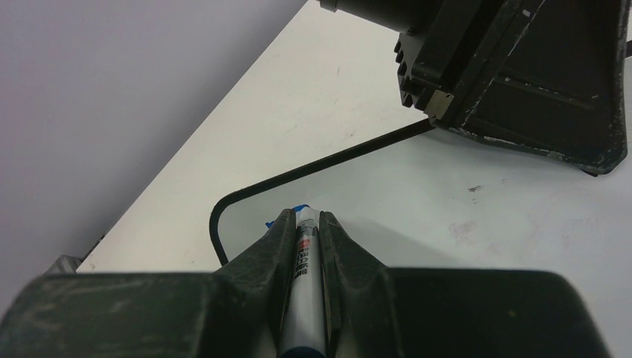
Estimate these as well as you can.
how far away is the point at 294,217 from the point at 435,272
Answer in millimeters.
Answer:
110 mm or so.
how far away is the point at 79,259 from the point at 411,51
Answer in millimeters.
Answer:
667 mm or so.
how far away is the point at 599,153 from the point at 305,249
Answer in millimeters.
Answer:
129 mm or so.
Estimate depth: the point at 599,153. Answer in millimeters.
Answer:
Approximately 134 mm.
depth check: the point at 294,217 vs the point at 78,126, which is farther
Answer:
It would be the point at 78,126.
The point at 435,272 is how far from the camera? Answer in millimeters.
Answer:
Roughly 34 mm.
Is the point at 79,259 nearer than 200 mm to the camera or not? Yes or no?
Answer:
No
